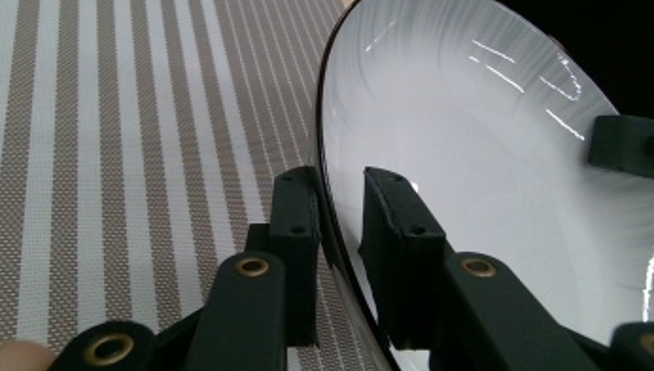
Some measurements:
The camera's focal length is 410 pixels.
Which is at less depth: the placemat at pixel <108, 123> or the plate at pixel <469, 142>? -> The plate, I think.
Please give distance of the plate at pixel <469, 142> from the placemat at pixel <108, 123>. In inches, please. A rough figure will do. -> Around 8 inches, point to point.
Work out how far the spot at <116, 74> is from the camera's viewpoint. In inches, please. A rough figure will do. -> Its depth is about 10 inches.
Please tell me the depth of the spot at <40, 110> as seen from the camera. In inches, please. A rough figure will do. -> Maybe 8 inches.
